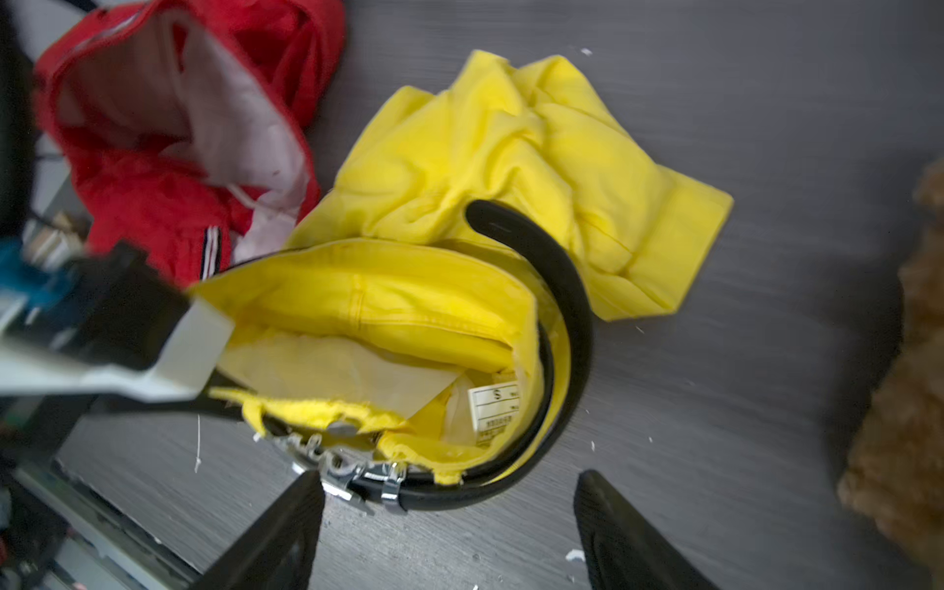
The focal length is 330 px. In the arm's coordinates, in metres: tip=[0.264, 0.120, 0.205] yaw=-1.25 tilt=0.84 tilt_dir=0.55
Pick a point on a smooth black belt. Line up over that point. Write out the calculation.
Smooth black belt: pixel (572, 286)
Going straight down, the gripper lands at: (503, 454)
Offset right in the image ≈ 0.052 m
Offset up in the image ≈ 0.103 m
Image right, in the arm's axes = (cos(yaw), sin(yaw)) = (cos(-1.25), sin(-1.25)) = (0.315, -0.949)
Image up, in the arm's axes = (-sin(yaw), cos(yaw)) = (0.949, 0.315)
Move = offset right × image right + offset up × image up = 0.052 × (0.315, -0.949) + 0.103 × (0.949, 0.315) = (0.114, -0.017) m
Target = tip + move = (0.264, 0.120) + (0.114, -0.017) = (0.378, 0.103) m
Length of the move = √(0.114² + (-0.017)²) = 0.115 m
Lined up before moving (within 0.02 m)? 0.115 ≥ 0.02, so no
